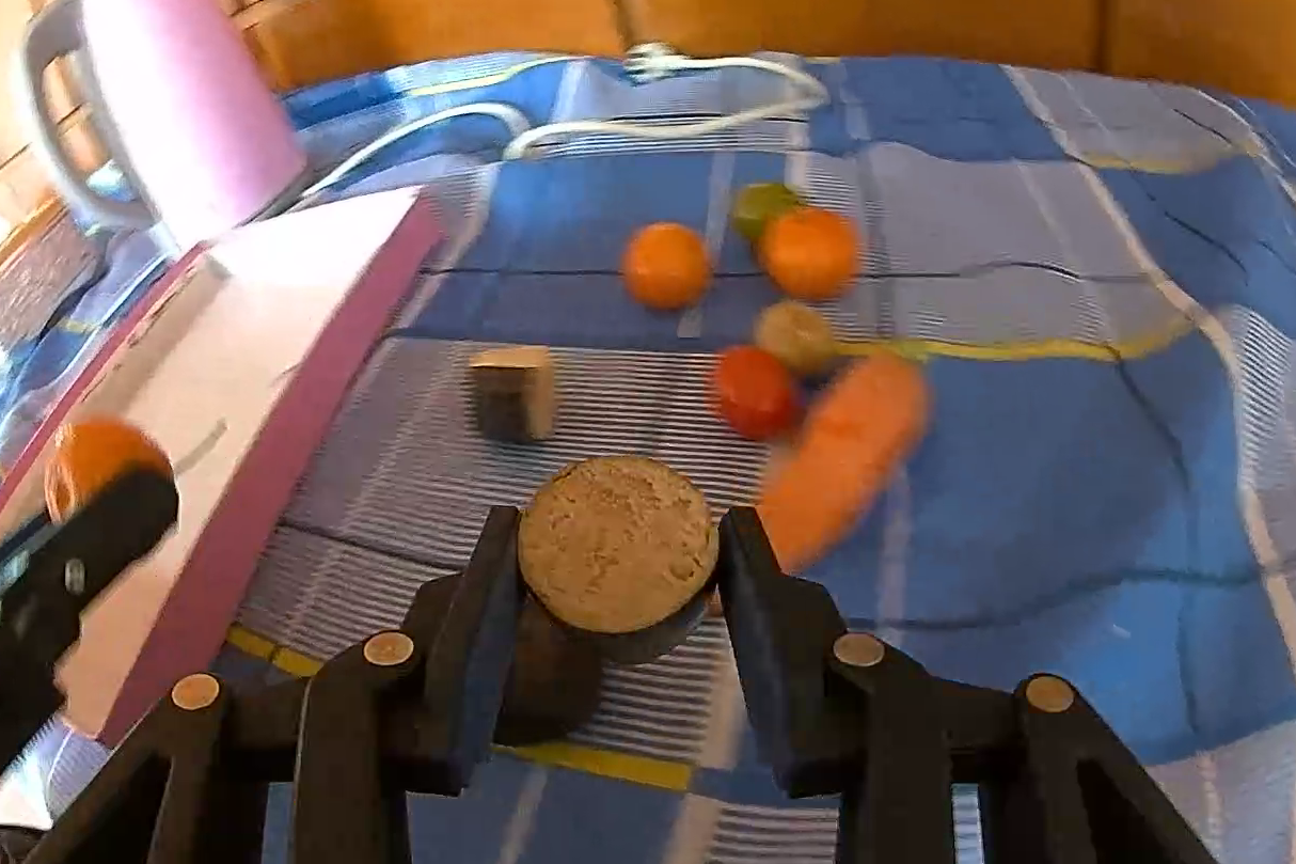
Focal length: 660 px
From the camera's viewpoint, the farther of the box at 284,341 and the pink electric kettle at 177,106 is the pink electric kettle.
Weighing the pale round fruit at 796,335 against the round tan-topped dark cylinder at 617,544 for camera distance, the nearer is the round tan-topped dark cylinder.
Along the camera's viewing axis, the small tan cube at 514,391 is 0.208m out.
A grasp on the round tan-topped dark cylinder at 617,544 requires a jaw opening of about 0.034m.
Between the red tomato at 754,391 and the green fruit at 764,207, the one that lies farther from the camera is the green fruit.
